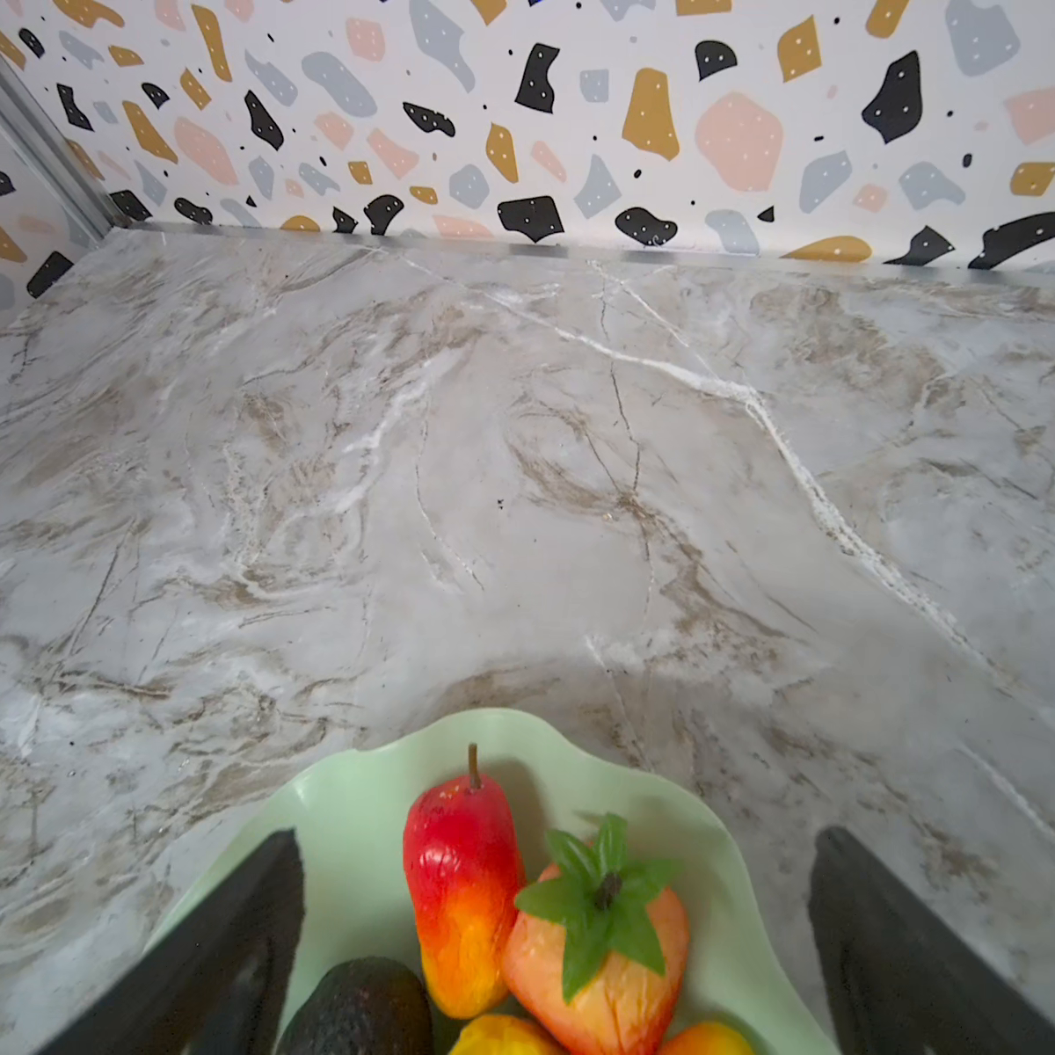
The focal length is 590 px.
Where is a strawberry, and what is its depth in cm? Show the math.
Position in the image: (598, 947)
Edges: (518, 919), (687, 955)
Size in pixels = √((687 - 518)² + (955 - 919)²) = 173 px
Physical size ≈ 4.9 cm
Distance from the camera = focal length × physical size / size in pixels = 590 × 4.9 / 173 = 16.7 cm
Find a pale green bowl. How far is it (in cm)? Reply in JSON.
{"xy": [345, 800], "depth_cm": 21.5}
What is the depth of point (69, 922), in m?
0.26
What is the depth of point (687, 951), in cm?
17.8
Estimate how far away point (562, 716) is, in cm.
27.1
